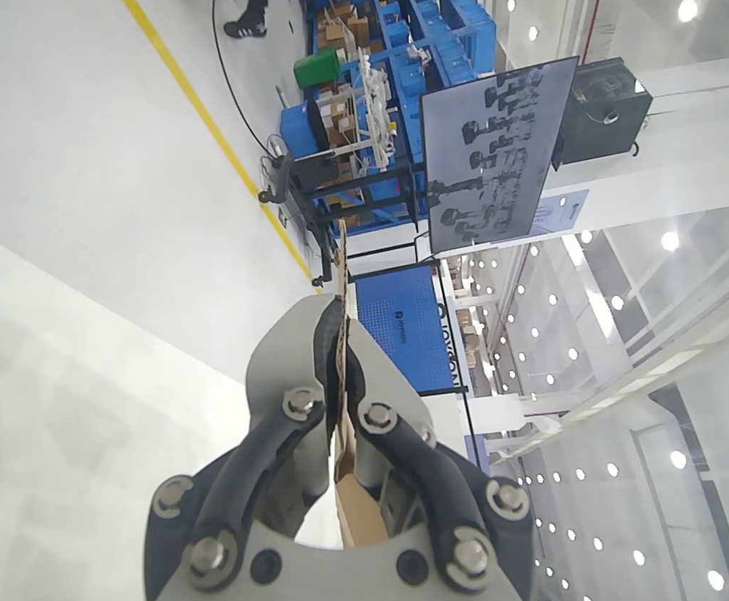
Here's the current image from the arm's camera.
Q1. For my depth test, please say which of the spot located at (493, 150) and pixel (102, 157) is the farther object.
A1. The spot located at (493, 150)

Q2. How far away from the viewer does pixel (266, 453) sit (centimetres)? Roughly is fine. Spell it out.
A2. Seven centimetres

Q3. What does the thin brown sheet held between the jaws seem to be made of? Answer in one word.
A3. Cardboard

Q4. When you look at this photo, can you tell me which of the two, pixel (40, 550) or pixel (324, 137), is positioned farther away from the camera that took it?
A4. Pixel (324, 137)

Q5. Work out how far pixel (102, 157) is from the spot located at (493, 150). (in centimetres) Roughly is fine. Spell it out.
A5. Two hundred seventeen centimetres

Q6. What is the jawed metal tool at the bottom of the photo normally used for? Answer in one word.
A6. Gripping

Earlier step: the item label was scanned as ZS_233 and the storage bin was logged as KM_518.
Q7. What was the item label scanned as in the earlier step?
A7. The item label was scanned as ZS_233.

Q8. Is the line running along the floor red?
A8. No, the line on the floor is yellow.

